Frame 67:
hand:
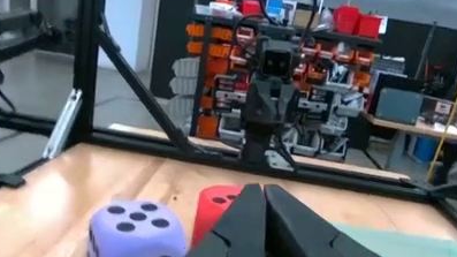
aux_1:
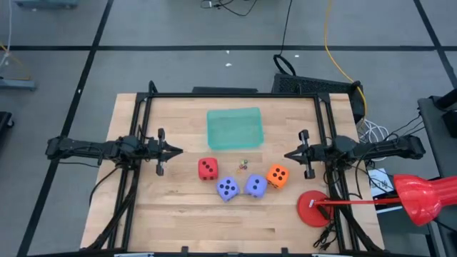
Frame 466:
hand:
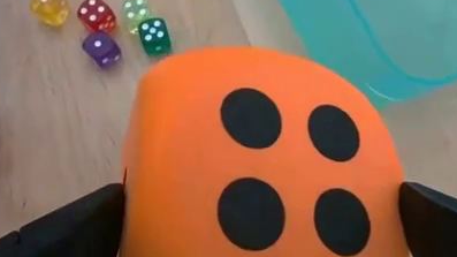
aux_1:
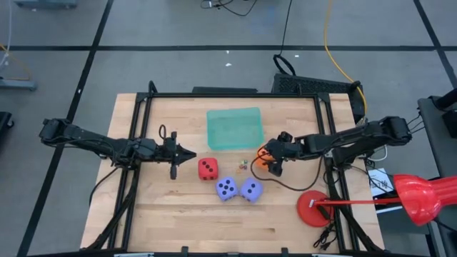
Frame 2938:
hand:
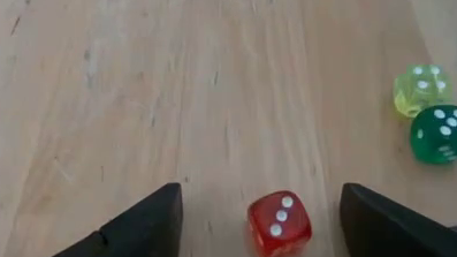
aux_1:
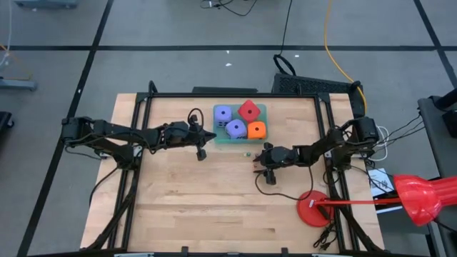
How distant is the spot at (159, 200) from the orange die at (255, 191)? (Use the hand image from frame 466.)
1 inch.

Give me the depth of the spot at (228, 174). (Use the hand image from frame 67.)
28 inches.

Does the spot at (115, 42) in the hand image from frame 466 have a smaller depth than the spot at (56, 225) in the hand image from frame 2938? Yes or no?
No.

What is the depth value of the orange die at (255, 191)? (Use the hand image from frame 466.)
3 inches.

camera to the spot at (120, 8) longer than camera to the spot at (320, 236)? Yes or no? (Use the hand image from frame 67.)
Yes.

